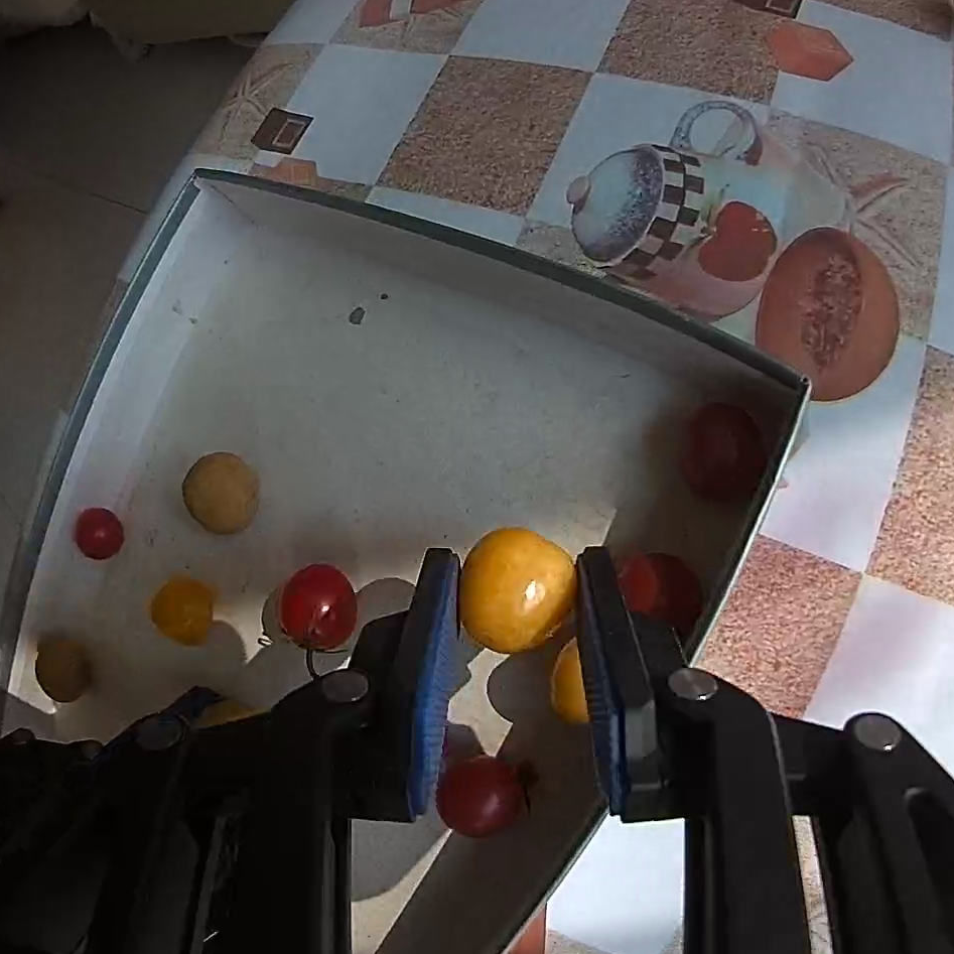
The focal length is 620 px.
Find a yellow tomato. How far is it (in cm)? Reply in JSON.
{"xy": [517, 589], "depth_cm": 11.2}
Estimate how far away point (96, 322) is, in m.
1.09
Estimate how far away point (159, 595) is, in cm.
17.1
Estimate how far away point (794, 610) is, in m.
0.14
